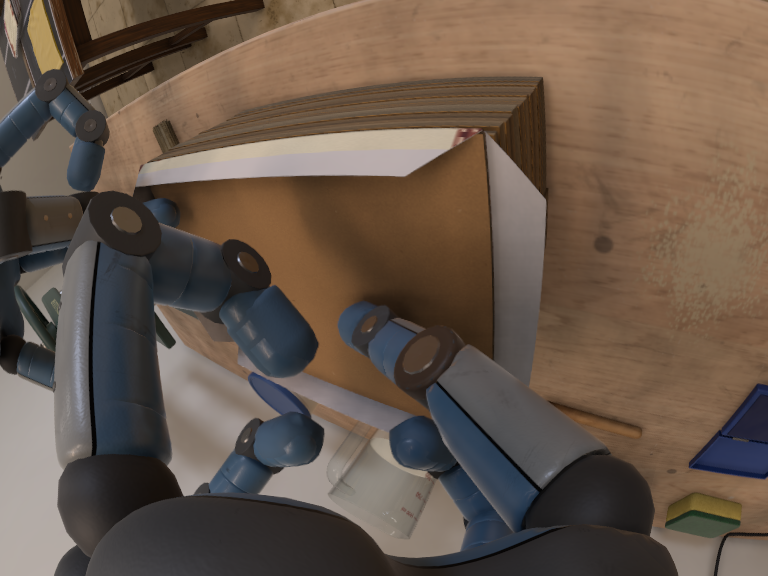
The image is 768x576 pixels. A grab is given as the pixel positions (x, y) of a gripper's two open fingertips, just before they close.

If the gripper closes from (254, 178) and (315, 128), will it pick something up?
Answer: No

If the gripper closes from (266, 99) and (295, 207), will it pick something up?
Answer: Yes

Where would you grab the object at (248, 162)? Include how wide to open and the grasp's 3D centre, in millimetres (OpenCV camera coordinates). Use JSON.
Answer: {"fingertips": [[218, 131], [241, 190]], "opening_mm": 30, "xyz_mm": [-68, -56, 149]}

